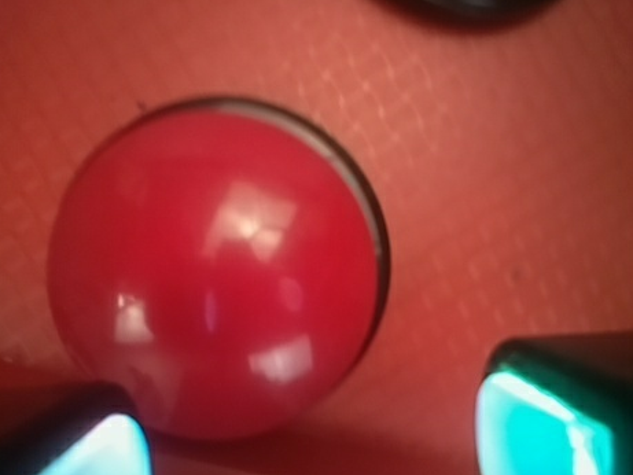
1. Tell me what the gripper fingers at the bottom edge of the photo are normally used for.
They are normally used for grasping and holding objects.
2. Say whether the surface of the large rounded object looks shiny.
Yes, it looks shiny, with several bright reflections on it.
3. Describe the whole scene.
A glossy red dome with a dark rim sits on a reddish, faintly patterned surface. Two dark gripper fingers with glowing blue-green tips reach in from the bottom corners, and part of a black object shows at the top edge.
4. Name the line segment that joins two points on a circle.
A chord
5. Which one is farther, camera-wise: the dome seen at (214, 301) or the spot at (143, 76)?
the spot at (143, 76)
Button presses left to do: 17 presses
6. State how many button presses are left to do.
There are 17 presses left to do.
